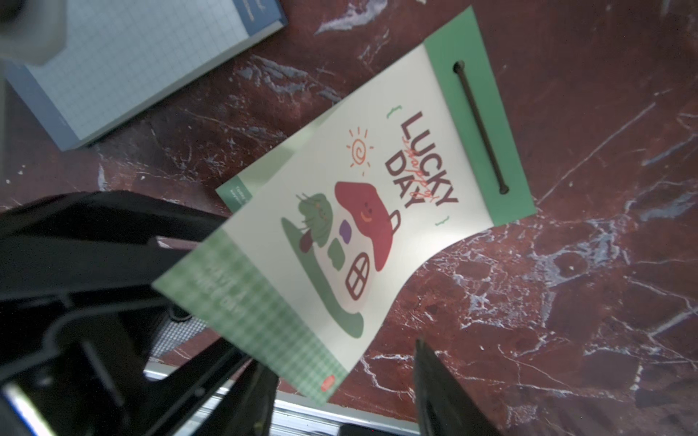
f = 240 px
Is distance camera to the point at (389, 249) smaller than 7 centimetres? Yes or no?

no

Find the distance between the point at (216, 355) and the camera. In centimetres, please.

8.0 centimetres

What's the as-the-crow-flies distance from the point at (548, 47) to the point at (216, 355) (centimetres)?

17.7 centimetres

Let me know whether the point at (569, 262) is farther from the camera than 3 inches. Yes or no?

yes

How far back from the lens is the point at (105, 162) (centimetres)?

15.5 centimetres

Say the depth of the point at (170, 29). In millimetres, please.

109 millimetres

